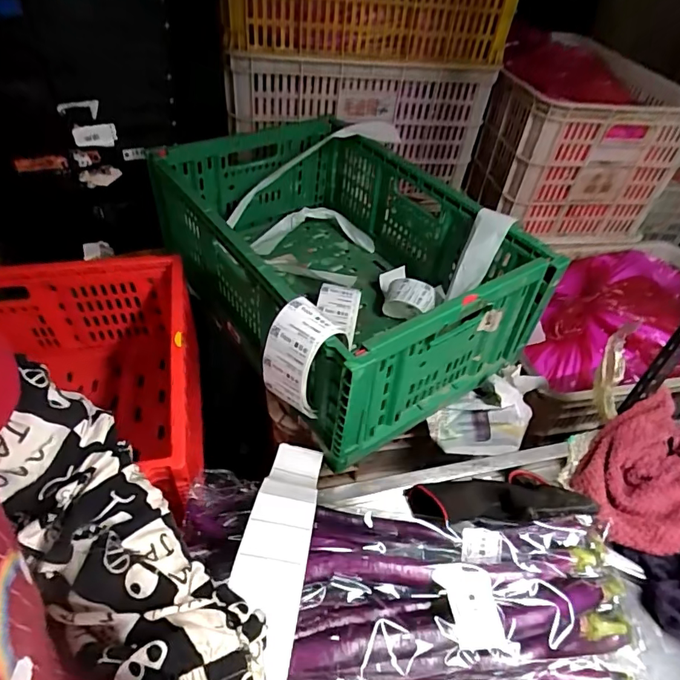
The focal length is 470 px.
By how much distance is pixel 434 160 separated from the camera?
108.5 centimetres

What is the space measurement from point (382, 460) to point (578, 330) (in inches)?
20.39

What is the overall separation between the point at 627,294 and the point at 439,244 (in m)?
0.478

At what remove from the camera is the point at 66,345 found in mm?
876

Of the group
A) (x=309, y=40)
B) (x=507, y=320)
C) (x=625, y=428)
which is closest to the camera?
(x=625, y=428)

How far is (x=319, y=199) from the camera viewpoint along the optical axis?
3.565 ft

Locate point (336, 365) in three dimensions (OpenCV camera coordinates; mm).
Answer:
(-4, 29, 537)

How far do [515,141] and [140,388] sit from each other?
923mm

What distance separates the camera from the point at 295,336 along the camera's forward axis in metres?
0.533

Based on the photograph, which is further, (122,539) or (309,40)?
(309,40)

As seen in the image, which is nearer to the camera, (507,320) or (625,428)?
(625,428)

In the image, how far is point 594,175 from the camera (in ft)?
3.332

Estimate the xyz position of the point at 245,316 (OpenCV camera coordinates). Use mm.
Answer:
(-150, -38, 749)

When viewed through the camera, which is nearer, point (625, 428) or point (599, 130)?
point (625, 428)

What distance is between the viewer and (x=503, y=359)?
2.561 feet

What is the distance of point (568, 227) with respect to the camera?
1130 mm

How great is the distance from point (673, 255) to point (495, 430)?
2.430ft

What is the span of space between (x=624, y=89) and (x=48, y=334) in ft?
4.237

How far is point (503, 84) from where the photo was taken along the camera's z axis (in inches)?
38.44

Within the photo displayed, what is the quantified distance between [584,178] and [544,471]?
28.01 inches

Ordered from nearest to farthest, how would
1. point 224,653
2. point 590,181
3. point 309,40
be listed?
1. point 224,653
2. point 309,40
3. point 590,181

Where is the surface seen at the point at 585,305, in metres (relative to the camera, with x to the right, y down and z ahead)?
(0.535, -0.075, 1.029)

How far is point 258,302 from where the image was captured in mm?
695
